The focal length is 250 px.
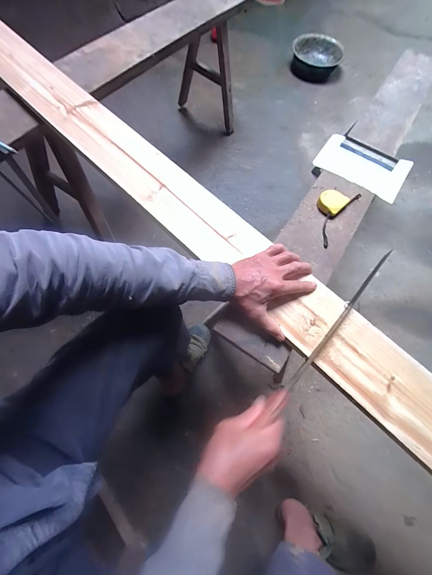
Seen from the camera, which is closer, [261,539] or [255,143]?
[261,539]

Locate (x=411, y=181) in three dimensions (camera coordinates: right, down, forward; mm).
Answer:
(993, -539, 1276)

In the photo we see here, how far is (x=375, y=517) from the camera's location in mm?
711

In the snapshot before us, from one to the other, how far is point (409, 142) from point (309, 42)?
3.145ft

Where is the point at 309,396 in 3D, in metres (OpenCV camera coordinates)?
(0.308, 0.363, 0.832)

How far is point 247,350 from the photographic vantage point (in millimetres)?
419

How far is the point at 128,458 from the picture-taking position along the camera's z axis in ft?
2.386

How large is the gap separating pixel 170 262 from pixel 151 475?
667mm

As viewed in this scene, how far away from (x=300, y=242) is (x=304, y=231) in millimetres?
32

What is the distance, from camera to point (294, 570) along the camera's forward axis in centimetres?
50.5

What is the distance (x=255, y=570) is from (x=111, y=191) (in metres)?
1.142

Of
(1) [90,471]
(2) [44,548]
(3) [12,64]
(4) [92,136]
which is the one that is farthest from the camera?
(3) [12,64]

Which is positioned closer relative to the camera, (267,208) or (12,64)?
(12,64)

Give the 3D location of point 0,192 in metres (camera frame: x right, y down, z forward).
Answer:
(-1.041, -0.461, 1.213)

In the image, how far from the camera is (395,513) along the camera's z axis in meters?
0.710

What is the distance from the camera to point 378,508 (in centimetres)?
72.3

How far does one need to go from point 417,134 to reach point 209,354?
1.660 meters

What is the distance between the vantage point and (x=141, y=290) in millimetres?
335

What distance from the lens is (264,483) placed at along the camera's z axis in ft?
2.427

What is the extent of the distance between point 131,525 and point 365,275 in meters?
1.135

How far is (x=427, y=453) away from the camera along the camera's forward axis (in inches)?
14.53

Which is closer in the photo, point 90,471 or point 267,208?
point 90,471

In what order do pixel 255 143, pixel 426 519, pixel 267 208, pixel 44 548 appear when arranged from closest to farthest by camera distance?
1. pixel 44 548
2. pixel 426 519
3. pixel 267 208
4. pixel 255 143
